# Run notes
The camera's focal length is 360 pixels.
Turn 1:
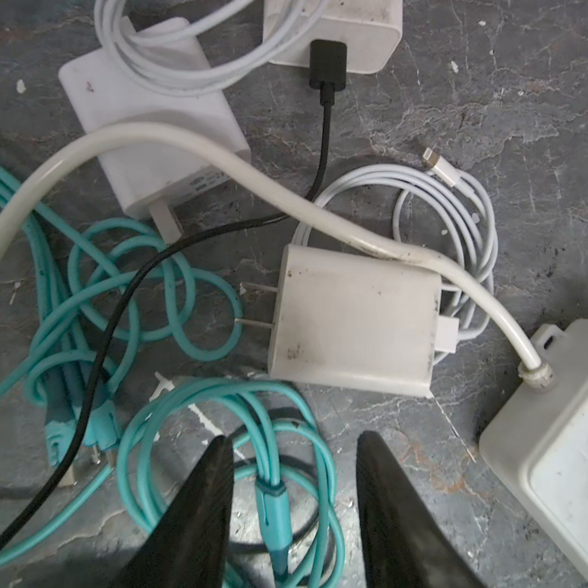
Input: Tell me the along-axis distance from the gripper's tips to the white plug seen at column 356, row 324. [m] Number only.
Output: 0.041
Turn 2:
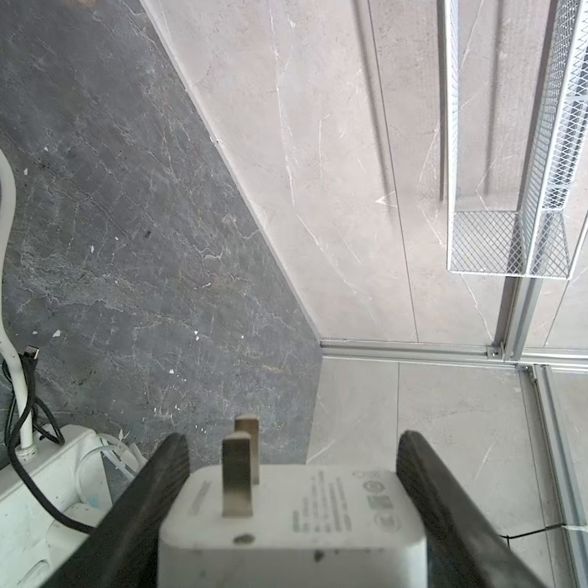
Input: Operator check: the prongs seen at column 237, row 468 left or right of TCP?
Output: left
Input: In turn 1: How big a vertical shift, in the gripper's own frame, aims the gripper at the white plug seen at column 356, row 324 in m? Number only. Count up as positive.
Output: 0.011
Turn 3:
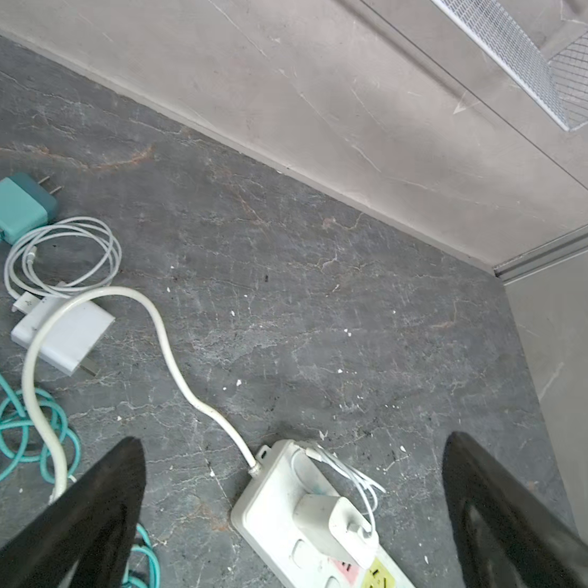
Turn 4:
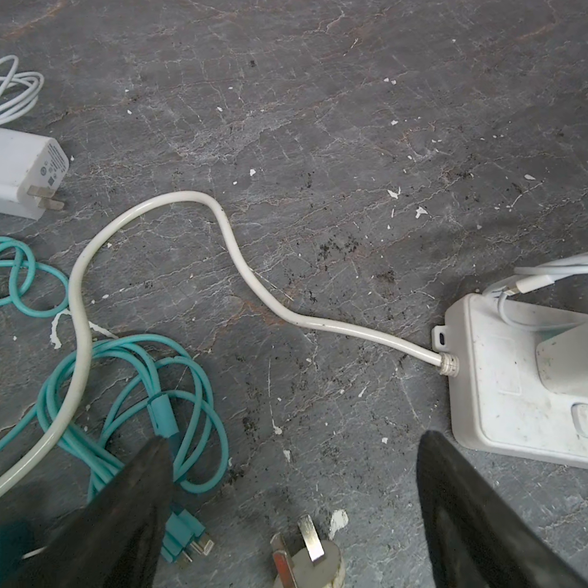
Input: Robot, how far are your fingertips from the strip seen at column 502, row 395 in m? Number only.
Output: 0.147
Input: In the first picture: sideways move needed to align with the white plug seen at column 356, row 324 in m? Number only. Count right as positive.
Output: 0.021
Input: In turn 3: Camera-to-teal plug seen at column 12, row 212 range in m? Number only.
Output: 0.294
